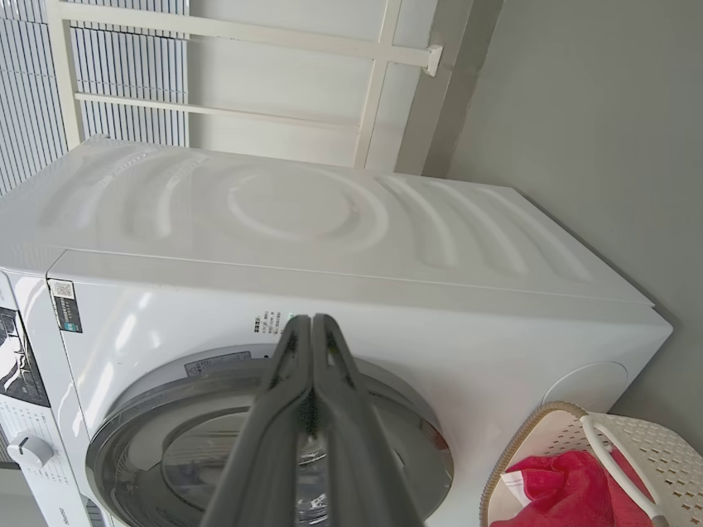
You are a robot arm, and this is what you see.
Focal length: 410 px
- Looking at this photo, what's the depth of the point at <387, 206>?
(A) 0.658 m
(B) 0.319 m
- (A) 0.658 m
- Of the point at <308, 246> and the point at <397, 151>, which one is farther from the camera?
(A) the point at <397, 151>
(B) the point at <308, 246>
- (A) the point at <397, 151>
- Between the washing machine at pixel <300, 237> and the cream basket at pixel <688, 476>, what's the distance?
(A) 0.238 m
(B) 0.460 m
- (B) 0.460 m
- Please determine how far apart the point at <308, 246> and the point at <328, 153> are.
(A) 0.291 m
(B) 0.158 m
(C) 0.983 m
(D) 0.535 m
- (C) 0.983 m
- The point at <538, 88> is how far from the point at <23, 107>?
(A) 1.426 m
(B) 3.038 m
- (A) 1.426 m
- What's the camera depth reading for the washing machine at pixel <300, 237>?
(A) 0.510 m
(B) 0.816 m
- (A) 0.510 m
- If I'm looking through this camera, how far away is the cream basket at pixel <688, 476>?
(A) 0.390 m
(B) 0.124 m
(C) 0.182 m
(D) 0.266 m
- (A) 0.390 m
